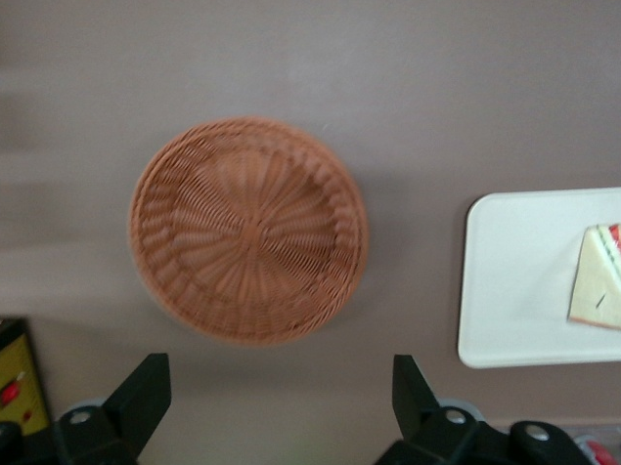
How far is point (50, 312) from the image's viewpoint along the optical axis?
55.7cm

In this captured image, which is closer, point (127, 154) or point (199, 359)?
point (127, 154)

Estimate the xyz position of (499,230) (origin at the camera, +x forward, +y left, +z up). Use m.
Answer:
(0.514, -0.258, 0.003)

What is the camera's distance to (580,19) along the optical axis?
17.53 inches

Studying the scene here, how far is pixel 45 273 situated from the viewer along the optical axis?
539mm

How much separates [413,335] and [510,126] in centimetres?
31.8

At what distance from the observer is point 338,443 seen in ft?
2.044

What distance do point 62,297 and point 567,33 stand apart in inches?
29.56

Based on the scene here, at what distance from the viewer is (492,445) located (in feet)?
0.321

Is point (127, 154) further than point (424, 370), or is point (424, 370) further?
point (424, 370)

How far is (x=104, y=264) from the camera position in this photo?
1.755 feet

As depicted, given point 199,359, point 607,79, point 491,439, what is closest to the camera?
point 491,439

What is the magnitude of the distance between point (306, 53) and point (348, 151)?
128 millimetres

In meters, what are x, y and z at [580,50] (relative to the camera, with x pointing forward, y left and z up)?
(0.454, -0.323, 0.218)

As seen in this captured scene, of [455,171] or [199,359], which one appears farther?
[199,359]

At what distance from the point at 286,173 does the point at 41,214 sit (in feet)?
1.115

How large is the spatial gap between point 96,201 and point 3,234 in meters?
0.144

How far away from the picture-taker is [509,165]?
0.492 meters

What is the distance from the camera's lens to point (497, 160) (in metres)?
0.490

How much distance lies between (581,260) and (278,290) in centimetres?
42.6

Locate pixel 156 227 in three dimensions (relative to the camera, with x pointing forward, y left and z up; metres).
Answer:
(0.488, 0.197, 0.007)

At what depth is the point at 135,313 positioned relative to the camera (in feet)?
1.826

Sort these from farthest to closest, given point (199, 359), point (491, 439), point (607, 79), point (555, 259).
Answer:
point (199, 359) → point (555, 259) → point (607, 79) → point (491, 439)
